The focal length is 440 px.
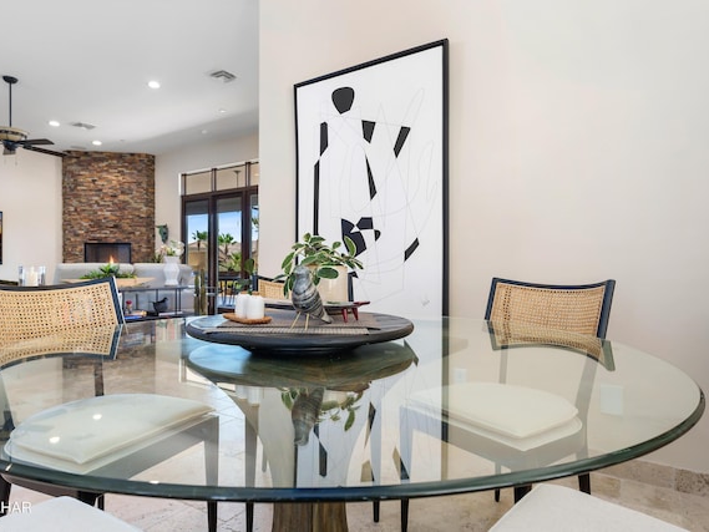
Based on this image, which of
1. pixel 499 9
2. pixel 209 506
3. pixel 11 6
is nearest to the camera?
pixel 209 506

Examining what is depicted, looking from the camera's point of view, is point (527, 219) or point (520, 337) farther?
point (527, 219)

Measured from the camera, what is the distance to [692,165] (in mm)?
1832

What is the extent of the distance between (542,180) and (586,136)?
26cm

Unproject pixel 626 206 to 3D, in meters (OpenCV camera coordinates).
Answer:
(1.19, -0.26, 1.96)

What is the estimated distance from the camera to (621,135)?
1966 mm

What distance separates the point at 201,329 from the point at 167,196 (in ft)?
28.4

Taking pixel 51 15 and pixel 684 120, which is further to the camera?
pixel 51 15

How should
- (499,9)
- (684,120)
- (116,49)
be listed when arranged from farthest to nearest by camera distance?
(116,49) → (499,9) → (684,120)

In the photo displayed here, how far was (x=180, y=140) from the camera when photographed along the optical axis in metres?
7.95

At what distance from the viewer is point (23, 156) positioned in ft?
26.7

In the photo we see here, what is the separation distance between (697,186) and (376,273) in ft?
4.99

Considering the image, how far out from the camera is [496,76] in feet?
7.38

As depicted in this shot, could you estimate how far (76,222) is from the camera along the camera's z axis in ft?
28.3

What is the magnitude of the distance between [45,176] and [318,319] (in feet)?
31.7

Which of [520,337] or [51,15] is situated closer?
[520,337]

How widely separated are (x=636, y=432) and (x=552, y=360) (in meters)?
0.50

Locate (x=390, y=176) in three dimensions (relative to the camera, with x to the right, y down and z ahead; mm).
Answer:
(207, -520, 2541)

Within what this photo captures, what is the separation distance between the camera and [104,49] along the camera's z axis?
4481 millimetres

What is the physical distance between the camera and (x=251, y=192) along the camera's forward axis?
7.71 metres

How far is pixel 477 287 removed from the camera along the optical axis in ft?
7.59

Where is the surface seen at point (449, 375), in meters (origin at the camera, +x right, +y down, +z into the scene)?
(0.20, 0.23, 0.94)

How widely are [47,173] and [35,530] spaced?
9.96 metres
